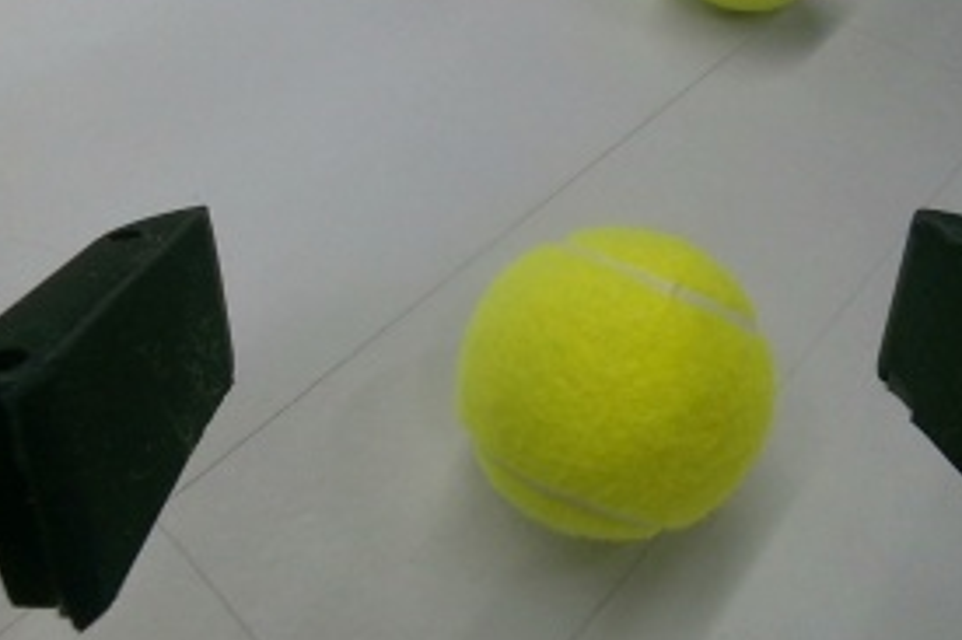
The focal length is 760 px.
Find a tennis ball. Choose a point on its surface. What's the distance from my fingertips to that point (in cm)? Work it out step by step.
Where the fingertips would meet: pixel (539, 278), depth ≈ 10.8 cm
Tennis ball: pixel (617, 368), depth ≈ 13.6 cm
Ahead = object depth - fingertip depth = 13.6 - 10.8 = 2.8 cm
Right of the fingertips ≈ 1.5 cm
Down from the fingertips ≈ 1.5 cm
Straight-line distance = √(ahead² + right² + down²) = √(2.8² + 1.5² + 1.5²) = 3.5 cm
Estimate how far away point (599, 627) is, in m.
0.165
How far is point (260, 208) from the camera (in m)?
0.244
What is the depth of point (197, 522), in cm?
18.0
